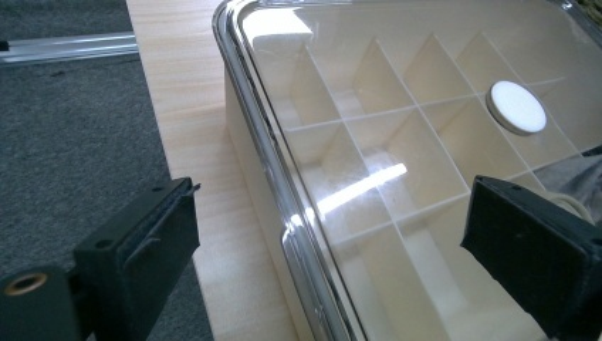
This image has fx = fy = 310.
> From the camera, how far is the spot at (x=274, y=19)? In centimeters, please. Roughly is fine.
17 cm
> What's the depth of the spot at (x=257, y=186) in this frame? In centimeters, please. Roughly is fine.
17 cm
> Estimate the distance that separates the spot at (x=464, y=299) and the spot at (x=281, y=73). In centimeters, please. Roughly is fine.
19 cm
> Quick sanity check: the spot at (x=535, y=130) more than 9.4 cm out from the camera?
yes
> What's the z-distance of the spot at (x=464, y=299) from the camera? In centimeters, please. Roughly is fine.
20 cm
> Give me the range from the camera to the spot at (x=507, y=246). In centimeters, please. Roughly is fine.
8 cm
